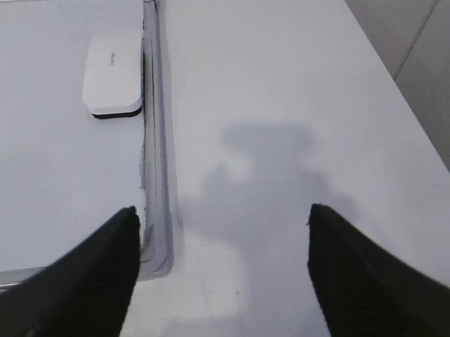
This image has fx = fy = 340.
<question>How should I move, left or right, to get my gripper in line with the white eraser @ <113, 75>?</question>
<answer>left</answer>
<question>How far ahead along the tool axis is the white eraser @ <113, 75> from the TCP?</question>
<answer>approximately 0.289 m</answer>
